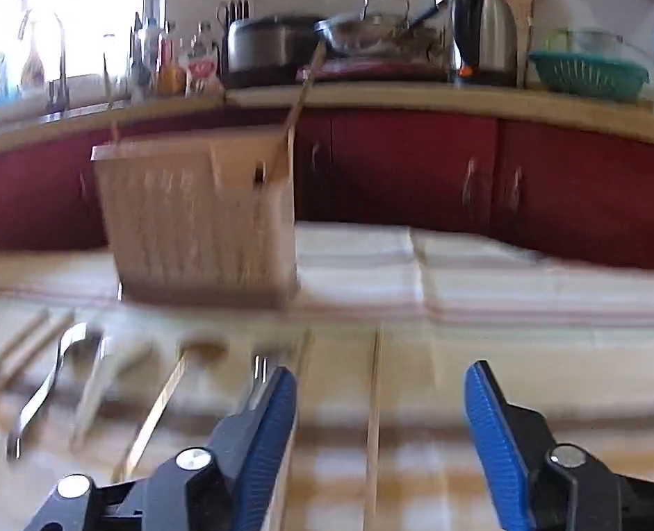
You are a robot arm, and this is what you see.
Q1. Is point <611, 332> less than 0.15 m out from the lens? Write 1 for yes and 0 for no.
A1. 0

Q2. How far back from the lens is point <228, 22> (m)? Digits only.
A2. 1.265

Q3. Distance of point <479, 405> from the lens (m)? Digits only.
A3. 0.097

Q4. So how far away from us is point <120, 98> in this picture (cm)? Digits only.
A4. 125.7

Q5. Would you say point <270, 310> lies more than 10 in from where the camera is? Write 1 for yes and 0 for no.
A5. 1

